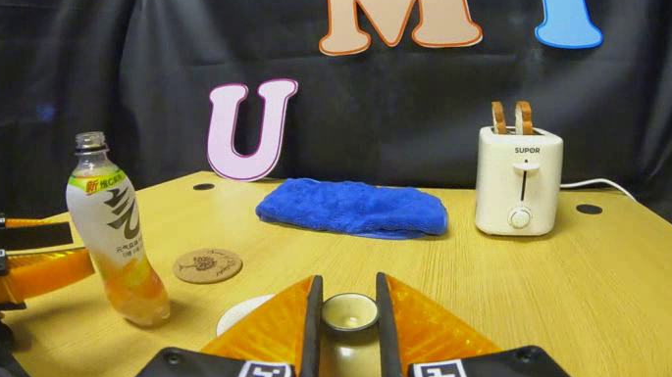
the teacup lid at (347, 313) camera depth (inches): 5.1
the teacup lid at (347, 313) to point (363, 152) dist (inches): 25.8
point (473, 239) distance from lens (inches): 17.0
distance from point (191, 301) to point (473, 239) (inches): 15.3
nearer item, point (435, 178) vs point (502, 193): point (502, 193)
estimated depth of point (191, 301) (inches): 11.8
